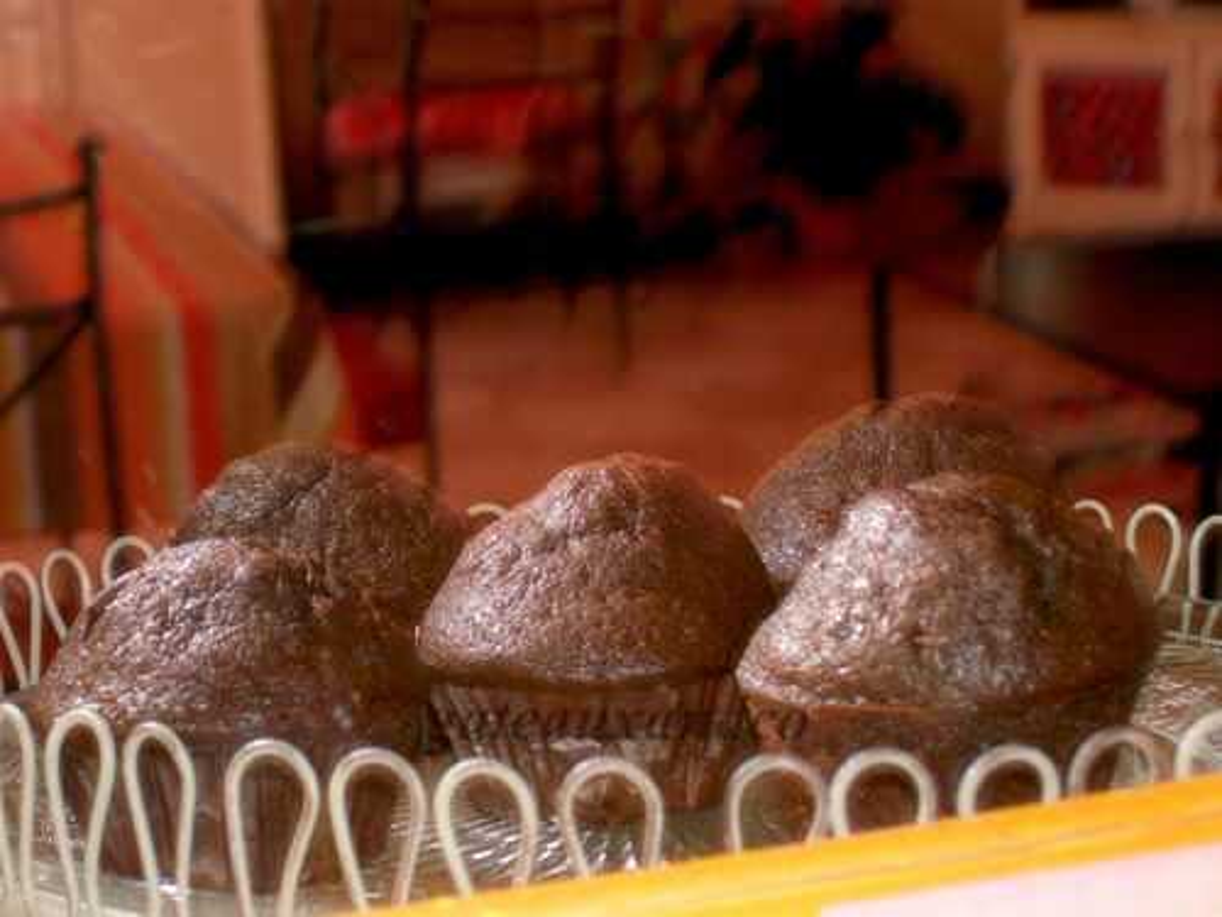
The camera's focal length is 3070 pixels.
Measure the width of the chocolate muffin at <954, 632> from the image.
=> approximately 3 in
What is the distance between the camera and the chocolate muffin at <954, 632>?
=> approximately 21 in
